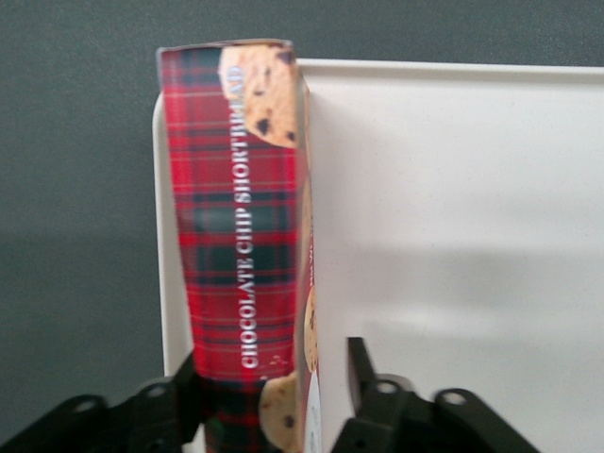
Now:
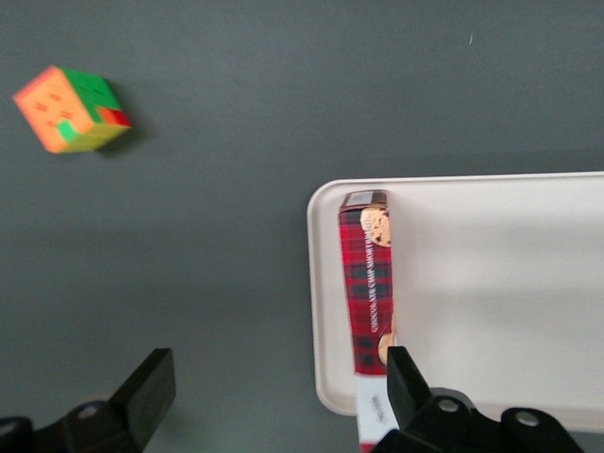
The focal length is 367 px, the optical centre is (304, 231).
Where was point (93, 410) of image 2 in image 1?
on the gripper
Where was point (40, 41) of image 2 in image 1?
out of view
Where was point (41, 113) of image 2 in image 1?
out of view
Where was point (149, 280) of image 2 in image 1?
out of view
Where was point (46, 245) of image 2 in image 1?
out of view
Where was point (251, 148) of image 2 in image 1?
out of view
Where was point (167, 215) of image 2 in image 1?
out of view
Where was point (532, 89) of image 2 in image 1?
out of view
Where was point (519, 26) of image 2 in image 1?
out of view
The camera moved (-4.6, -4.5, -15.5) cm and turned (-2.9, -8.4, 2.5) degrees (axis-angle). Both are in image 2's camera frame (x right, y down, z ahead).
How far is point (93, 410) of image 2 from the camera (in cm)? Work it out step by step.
In image 1: it moves with the camera, so can't triangulate
Depth by eye ≈ 10.4 cm
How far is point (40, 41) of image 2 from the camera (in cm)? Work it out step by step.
In image 1: out of view, so can't triangulate
Depth by eye ≈ 35.7 cm
